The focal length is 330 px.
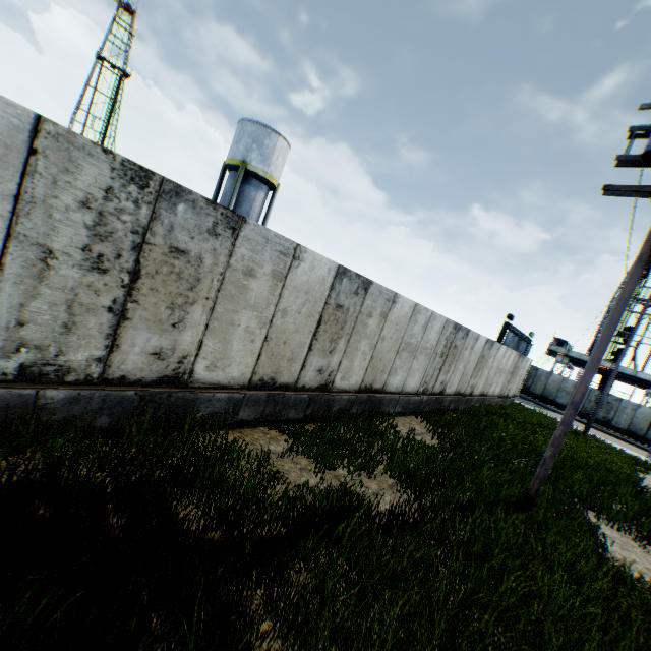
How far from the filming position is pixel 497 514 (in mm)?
5719

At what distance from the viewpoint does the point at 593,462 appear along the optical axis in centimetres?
1414

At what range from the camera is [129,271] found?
4.30 metres

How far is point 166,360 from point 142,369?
0.34 metres

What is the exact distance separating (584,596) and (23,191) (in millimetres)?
8596

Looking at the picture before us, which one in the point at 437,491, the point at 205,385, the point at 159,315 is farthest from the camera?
the point at 437,491

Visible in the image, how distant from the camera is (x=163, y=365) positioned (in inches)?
198

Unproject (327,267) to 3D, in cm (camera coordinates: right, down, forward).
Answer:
(3, -121, 671)

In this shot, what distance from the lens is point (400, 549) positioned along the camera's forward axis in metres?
4.41

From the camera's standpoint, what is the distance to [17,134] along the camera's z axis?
325 centimetres

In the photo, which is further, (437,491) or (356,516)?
(437,491)

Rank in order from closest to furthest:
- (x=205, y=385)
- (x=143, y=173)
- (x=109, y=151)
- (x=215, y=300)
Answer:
(x=109, y=151) < (x=143, y=173) < (x=215, y=300) < (x=205, y=385)

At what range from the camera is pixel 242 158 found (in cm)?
2305

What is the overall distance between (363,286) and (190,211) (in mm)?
4264

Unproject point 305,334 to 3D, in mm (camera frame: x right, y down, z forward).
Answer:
(-421, 183, 6906)

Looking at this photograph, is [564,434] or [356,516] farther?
[564,434]

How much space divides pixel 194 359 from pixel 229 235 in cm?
209

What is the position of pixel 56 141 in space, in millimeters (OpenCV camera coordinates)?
(-2853, -1947, 3451)

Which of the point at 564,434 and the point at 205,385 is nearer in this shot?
the point at 205,385

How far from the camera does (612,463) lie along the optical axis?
14664 millimetres

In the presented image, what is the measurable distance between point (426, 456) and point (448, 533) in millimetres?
2845

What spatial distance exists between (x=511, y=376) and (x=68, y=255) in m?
22.7

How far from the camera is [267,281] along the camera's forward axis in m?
5.82
